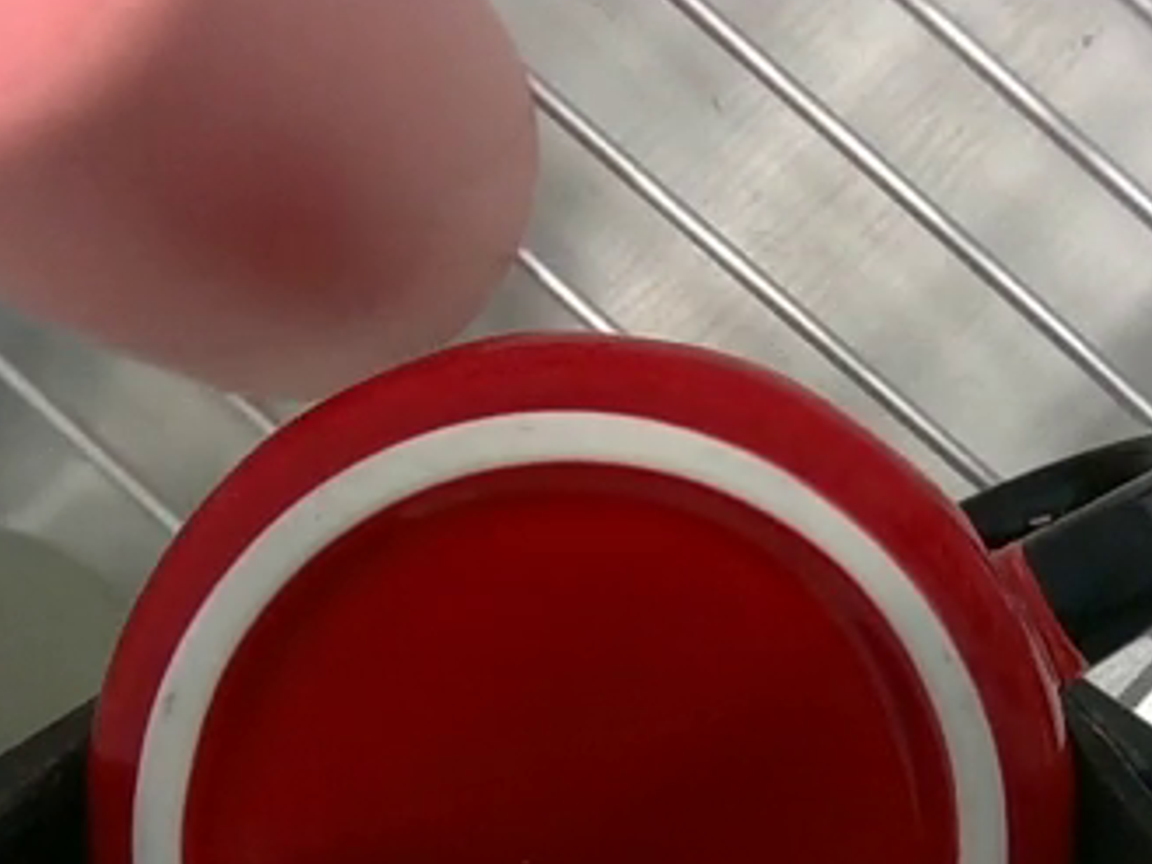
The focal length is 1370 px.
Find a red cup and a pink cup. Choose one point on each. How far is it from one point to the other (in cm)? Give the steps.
Red cup: at (593, 827), depth: about 11.3 cm
Pink cup: at (106, 22), depth: about 11.0 cm
Offset across the image: about 7.7 cm
Depth offset = 11.3 - 11.0 = 0.3 cm
Total distance = sqrt(offset across the image^2 + depth offset^2) = sqrt(7.7^2 + 0.3^2) = 7.7 cm
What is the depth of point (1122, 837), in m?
0.11
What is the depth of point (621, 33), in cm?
25.8
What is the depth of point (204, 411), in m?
0.27
